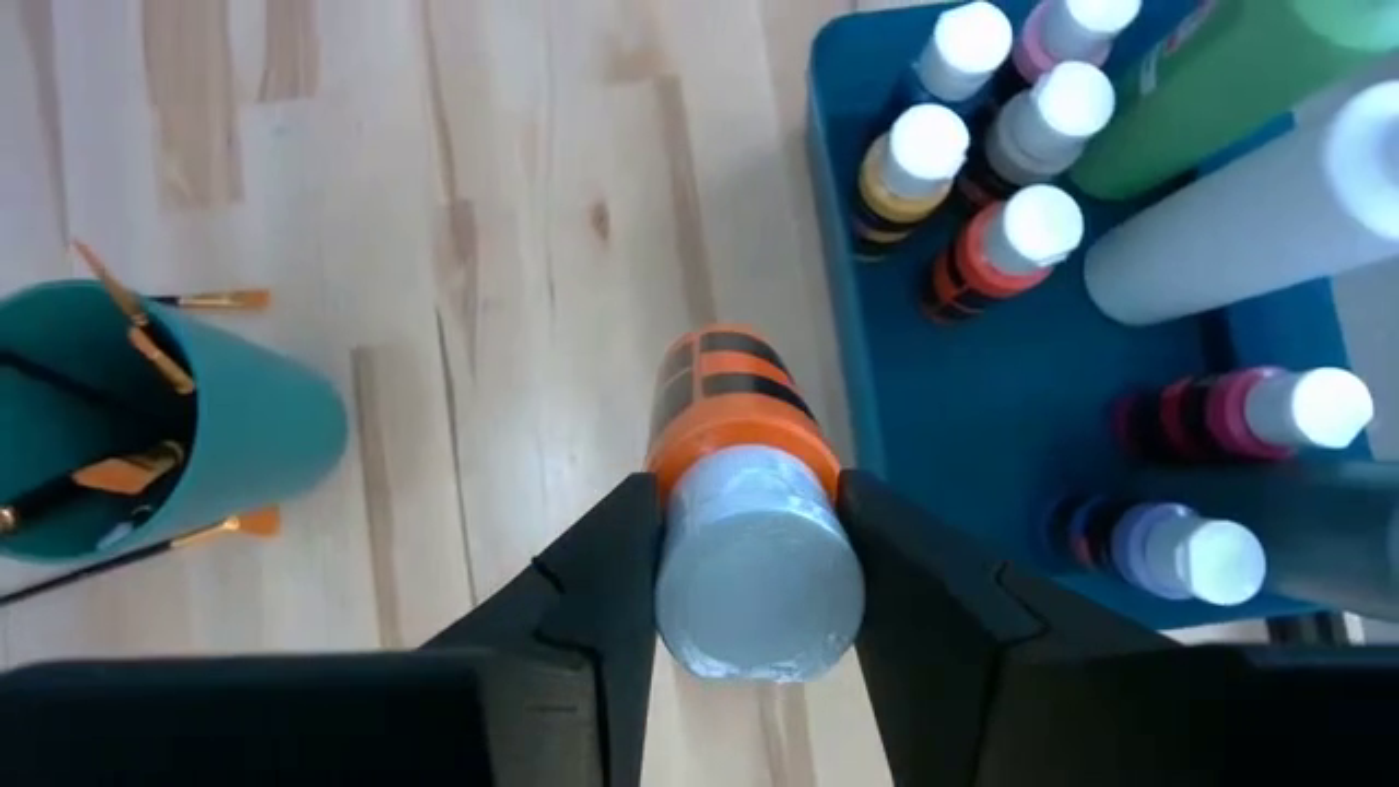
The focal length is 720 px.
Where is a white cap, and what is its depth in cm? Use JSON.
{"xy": [1308, 407], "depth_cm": 23.1}
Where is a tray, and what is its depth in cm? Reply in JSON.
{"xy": [984, 394], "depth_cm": 33.3}
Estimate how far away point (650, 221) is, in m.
0.34
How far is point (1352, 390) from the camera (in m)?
0.23
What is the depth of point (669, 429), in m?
0.11
